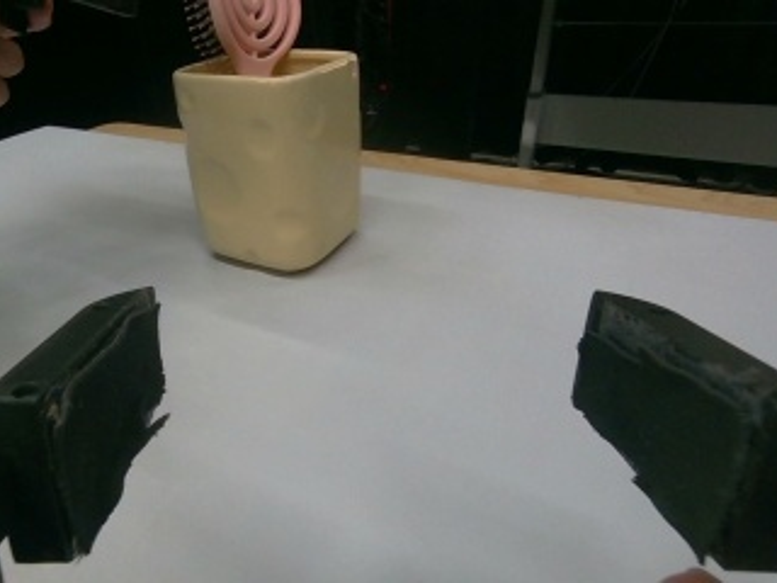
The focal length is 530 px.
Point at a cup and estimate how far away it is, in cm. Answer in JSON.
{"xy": [275, 127], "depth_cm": 25.7}
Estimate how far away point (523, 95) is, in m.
1.56
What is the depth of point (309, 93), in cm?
25.8
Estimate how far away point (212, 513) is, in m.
0.18
